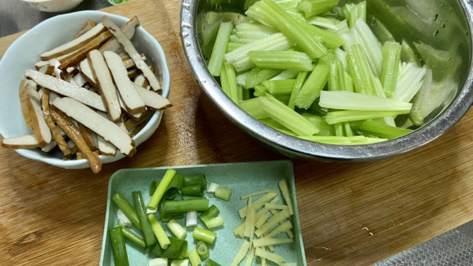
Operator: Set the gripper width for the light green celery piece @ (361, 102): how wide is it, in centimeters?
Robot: 1.1 cm
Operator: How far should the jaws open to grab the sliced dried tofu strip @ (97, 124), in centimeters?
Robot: 1.1 cm
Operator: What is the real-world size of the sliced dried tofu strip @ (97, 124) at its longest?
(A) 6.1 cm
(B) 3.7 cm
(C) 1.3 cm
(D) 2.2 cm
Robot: (A) 6.1 cm
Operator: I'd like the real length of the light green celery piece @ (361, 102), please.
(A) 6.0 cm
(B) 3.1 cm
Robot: (A) 6.0 cm
